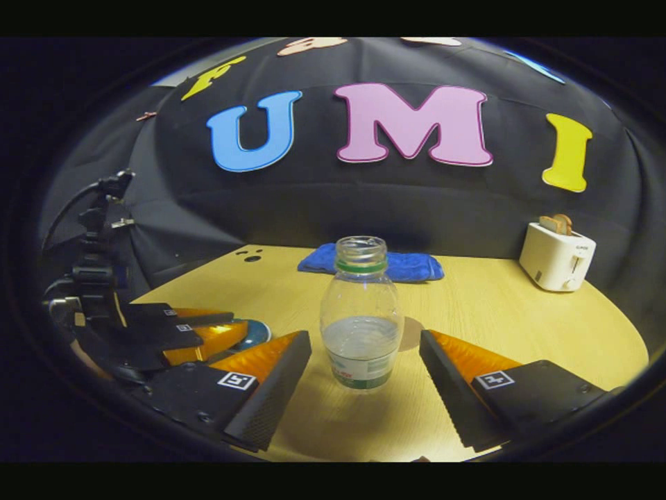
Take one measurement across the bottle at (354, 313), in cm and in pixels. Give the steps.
Physical span: about 6.3 cm
Edges: (320, 313), (401, 313)
Span in pixels = 401 - 320 = 81 px
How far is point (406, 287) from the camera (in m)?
0.490
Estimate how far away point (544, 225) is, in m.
0.472
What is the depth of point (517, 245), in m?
0.595
